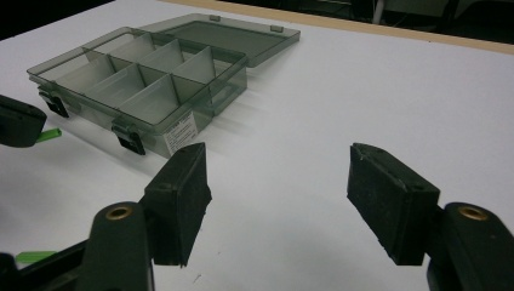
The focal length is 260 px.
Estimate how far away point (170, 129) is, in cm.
21.0
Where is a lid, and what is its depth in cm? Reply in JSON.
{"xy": [257, 39], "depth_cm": 38.5}
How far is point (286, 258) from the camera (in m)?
0.166
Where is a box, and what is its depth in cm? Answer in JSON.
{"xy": [176, 73], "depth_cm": 26.0}
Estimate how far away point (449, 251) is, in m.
0.061
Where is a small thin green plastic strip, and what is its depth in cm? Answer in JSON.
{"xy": [52, 133], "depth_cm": 19.1}
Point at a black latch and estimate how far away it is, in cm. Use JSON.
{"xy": [129, 138], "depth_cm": 21.7}
